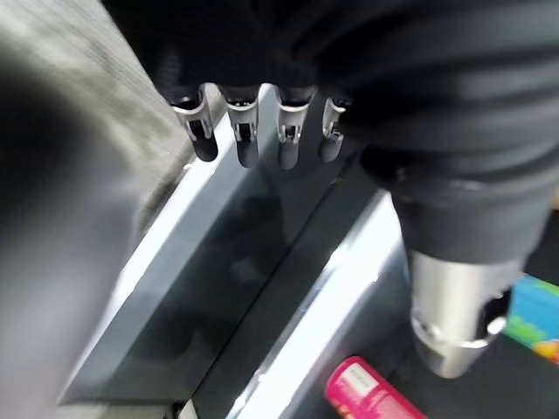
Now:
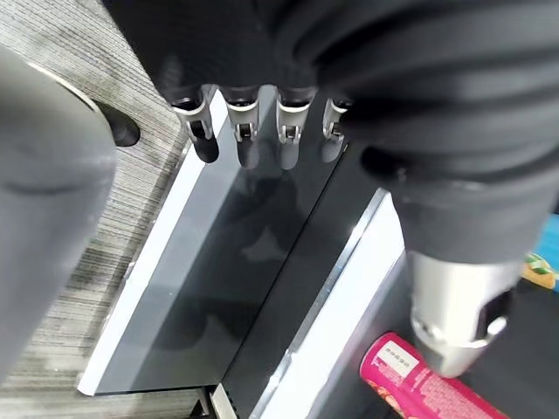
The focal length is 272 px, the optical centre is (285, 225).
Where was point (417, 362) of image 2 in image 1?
[376, 383]
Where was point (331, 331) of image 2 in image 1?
[302, 348]
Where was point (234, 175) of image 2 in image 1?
[228, 195]
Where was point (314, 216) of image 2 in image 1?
[299, 240]
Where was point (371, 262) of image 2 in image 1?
[342, 289]
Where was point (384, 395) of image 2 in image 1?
[346, 413]
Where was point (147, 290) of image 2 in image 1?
[130, 297]
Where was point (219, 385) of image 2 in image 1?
[189, 401]
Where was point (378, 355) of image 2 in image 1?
[343, 376]
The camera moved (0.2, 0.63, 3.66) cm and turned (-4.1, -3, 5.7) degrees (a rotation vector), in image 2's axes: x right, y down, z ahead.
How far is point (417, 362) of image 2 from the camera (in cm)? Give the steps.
In image 1: (376, 383)
Lens distortion: small
With the camera's turn undone = (376, 383) rotated by (4.1, 3, -5.7) degrees = (403, 351)
Disparity in x = 403 - 417 = -14 px
Pixels from centre = 403 - 285 = 118 px
Depth = (focal length * move right - pixels from centre * move ahead) / disparity = (272 * 0.2 - 118 * 3.66) / (-14) = (54.4 - 431.88) / (-14) = -377.48 / (-14) = 27.0 cm
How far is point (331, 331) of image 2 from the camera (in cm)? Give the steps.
In image 1: (302, 348)
Lens distortion: small
With the camera's turn undone = (302, 348) rotated by (4.1, 3, -5.7) degrees = (327, 323)
Disparity in y = 323 - 331 = -8 px, too small to triangulate
Depth by eye ≈ 24.3 cm
